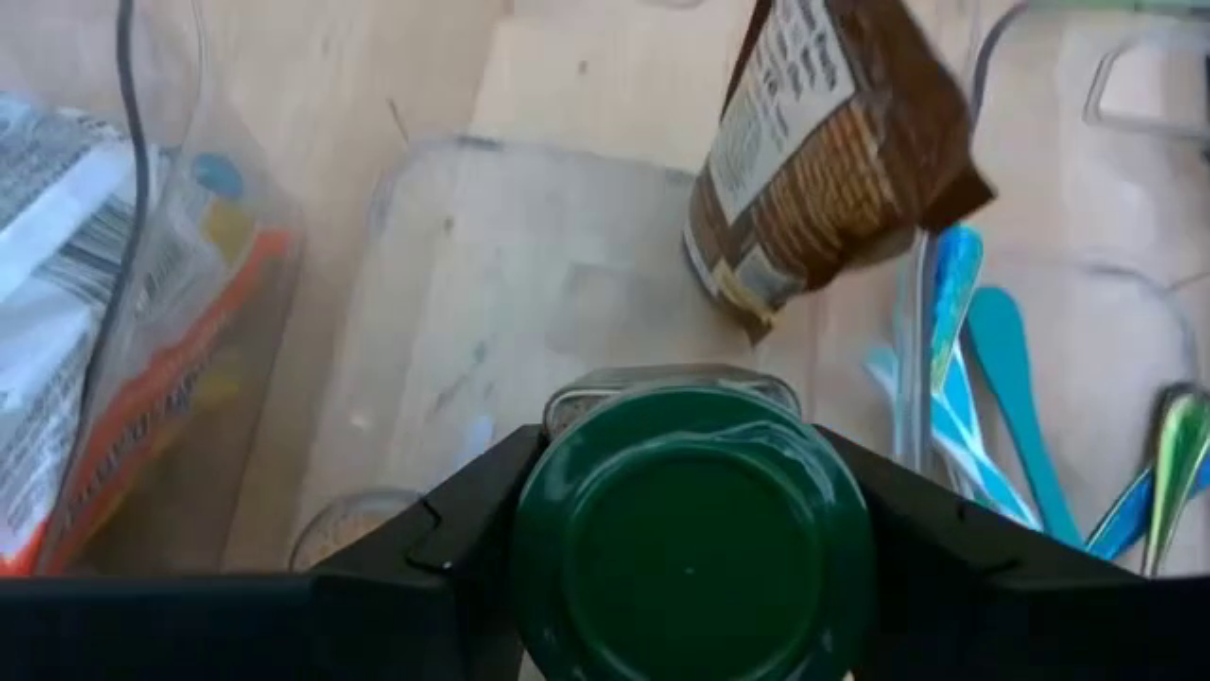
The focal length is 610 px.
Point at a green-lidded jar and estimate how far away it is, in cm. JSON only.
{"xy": [694, 545], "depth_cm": 7.1}
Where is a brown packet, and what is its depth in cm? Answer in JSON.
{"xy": [838, 169], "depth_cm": 11.9}
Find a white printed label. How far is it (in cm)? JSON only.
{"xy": [796, 84], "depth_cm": 12.2}
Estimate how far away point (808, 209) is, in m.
0.132
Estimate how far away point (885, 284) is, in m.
0.225
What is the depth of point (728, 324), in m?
0.217
